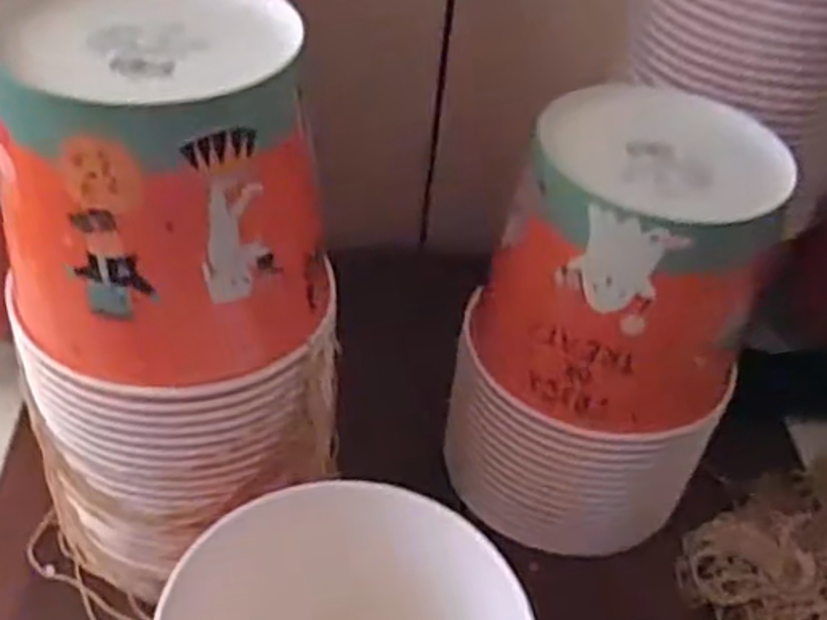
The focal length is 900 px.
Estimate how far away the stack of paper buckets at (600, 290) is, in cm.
52.0
